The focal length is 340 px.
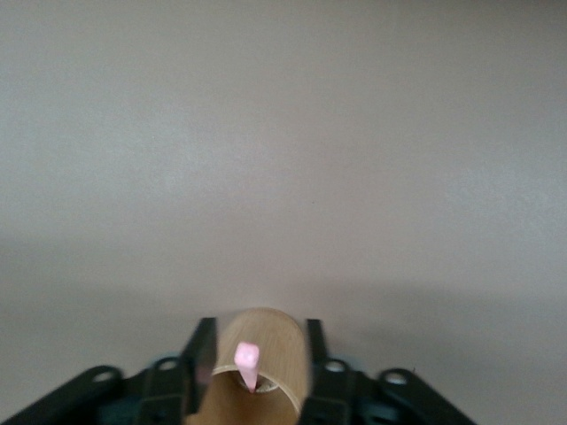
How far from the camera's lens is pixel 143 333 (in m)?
0.324

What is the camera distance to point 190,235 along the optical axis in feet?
1.057

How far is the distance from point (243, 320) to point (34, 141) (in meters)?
0.265

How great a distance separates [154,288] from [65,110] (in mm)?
192

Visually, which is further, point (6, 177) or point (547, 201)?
point (6, 177)

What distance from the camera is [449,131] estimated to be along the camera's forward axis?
0.311 meters

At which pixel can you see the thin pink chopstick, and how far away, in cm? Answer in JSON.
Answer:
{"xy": [245, 359], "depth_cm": 11.6}

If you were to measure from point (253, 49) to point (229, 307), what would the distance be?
24.3cm

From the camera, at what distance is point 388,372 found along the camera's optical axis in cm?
11.2

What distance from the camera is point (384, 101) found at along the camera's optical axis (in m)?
0.314

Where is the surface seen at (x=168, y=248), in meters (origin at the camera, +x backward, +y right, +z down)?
(-0.323, -0.110, 0.033)

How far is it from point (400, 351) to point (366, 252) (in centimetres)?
9.7

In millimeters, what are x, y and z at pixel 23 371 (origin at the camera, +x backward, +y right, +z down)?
(-330, -254, 153)

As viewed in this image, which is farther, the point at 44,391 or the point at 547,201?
the point at 44,391

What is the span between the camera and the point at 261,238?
12.57 inches

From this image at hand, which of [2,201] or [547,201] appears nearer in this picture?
[547,201]

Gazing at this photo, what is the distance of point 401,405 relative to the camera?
0.098 meters

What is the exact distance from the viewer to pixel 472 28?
12.21 inches
